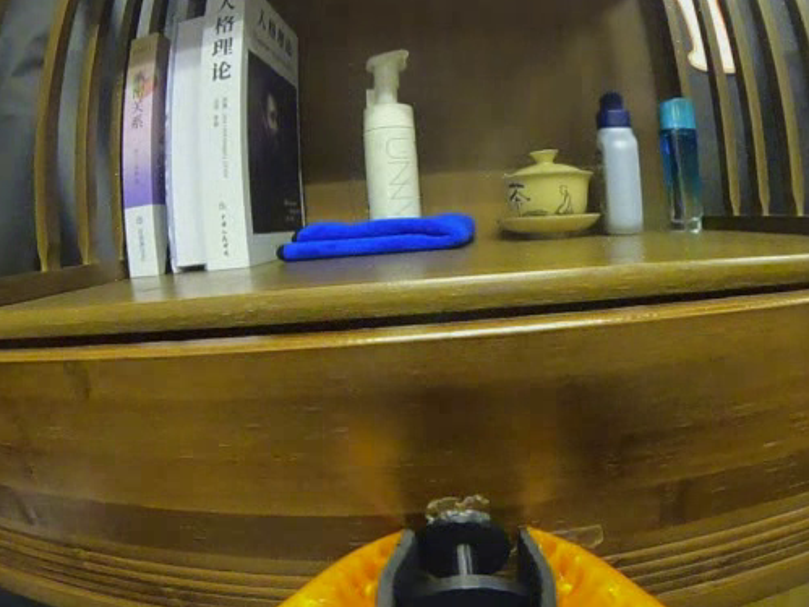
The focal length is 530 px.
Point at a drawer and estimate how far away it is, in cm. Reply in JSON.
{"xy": [453, 429], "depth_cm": 14.7}
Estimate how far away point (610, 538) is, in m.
0.157
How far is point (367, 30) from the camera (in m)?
0.482
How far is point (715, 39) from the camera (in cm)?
38.8
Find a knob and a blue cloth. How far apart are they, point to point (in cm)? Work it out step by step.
Knob: at (462, 596), depth ≈ 11.4 cm
Blue cloth: at (376, 236), depth ≈ 38.4 cm
Offset in the image plane ≈ 16.2 cm
Depth offset = 38.4 - 11.4 = 27.0 cm
Straight-line distance = sqrt(offset in the image plane^2 + depth offset^2) = sqrt(16.2^2 + 27.0^2) = 31.5 cm
